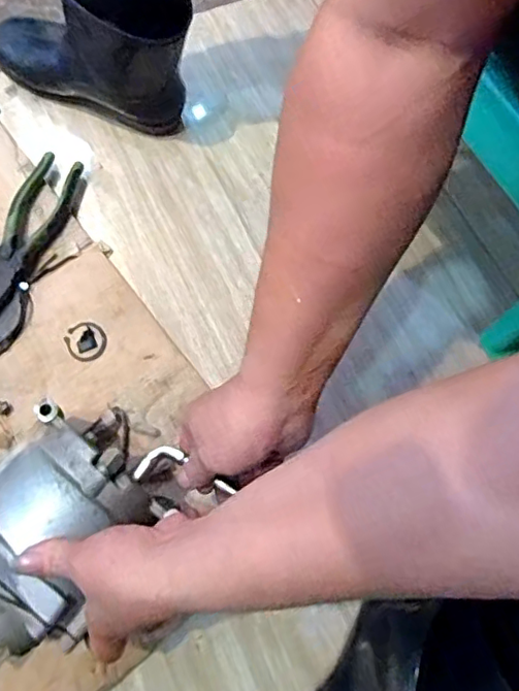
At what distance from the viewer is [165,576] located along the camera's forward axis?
0.350 meters

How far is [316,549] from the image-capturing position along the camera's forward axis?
1.017 feet

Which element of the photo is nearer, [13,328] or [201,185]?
[13,328]

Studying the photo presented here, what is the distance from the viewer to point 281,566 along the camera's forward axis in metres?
0.321

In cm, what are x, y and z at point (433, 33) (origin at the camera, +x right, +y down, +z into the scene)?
(8.1, -14.4, 26.1)

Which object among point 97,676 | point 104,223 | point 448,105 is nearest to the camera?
point 448,105

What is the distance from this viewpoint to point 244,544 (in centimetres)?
33.6

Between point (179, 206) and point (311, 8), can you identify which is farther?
point (311, 8)

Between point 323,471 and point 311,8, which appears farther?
point 311,8

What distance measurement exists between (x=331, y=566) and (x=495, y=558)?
7.5 cm

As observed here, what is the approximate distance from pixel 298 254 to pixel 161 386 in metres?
0.289

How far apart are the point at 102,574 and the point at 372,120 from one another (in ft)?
0.986

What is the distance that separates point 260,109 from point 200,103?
0.075 metres

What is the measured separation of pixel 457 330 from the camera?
64.8 centimetres

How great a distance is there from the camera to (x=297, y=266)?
0.346 m

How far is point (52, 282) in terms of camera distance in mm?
593

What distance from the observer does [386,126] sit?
0.288 meters

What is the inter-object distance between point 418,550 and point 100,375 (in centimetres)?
37.8

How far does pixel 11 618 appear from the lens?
41.8 centimetres

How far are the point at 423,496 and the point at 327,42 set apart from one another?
0.697 feet

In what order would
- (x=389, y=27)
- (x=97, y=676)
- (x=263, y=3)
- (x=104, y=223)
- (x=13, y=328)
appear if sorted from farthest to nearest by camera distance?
(x=263, y=3)
(x=104, y=223)
(x=13, y=328)
(x=97, y=676)
(x=389, y=27)

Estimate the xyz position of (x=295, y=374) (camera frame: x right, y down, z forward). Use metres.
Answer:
(0.022, 0.016, 0.387)

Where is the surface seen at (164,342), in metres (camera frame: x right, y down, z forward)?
(-0.097, -0.006, 0.599)
